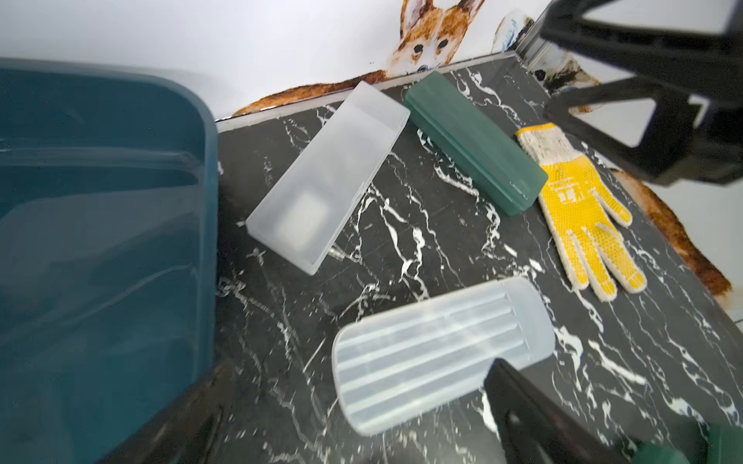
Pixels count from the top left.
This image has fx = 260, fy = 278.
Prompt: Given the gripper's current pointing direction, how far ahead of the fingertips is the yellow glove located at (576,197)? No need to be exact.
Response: That'd be 26 cm.

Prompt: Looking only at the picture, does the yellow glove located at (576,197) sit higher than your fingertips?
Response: Yes.

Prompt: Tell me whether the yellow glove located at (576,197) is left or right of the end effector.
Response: The answer is right.

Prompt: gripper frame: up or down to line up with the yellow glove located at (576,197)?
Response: Shift down.

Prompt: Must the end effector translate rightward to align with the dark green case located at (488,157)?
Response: Yes

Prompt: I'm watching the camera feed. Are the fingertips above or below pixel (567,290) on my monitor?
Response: The fingertips appear below pixel (567,290) in the camera image.

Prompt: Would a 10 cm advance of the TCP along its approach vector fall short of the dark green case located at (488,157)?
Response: Yes

